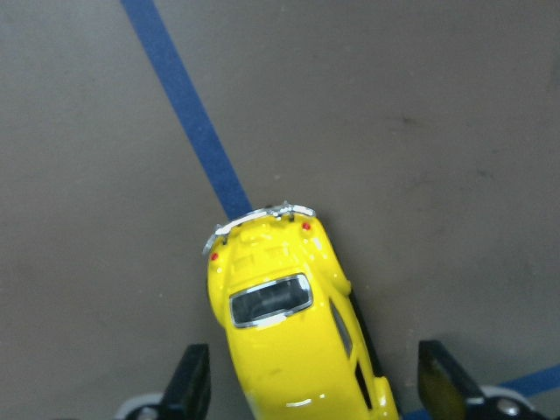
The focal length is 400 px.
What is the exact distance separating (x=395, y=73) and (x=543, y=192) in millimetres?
66

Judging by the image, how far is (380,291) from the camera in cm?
15.2

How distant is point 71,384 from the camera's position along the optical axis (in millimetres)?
175

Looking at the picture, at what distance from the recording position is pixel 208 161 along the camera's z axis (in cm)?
14.6

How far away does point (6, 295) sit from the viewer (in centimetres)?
16.7

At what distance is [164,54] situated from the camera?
0.455ft

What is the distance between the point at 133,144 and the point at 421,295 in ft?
0.39

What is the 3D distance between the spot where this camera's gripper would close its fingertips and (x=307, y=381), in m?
0.04

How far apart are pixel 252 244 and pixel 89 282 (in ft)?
0.25

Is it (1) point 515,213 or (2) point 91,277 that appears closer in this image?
(1) point 515,213

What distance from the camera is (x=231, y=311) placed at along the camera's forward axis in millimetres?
123

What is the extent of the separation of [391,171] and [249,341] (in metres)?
0.07

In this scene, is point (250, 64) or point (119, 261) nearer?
point (250, 64)

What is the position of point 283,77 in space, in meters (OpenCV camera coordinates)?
(-0.001, -0.044, 0.137)

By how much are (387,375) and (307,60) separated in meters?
0.12

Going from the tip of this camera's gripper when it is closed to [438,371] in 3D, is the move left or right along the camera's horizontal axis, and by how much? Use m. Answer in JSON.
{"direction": "right", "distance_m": 0.038}

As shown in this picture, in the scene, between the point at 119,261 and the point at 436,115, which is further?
the point at 119,261

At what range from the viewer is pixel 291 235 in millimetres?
128

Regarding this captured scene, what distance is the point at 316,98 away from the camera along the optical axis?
0.452 feet

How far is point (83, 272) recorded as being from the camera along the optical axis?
0.529 feet

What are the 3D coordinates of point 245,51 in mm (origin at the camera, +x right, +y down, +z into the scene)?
(-13, -53, 136)

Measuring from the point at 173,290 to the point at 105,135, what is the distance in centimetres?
6.4

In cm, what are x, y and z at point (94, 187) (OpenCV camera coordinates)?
(-7.2, -0.7, 15.2)

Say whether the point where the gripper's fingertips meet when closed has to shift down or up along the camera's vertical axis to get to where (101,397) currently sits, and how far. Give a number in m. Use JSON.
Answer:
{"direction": "down", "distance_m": 0.023}

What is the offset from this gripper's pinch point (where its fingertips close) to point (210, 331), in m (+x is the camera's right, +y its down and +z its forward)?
(-0.041, -0.010, 0.003)
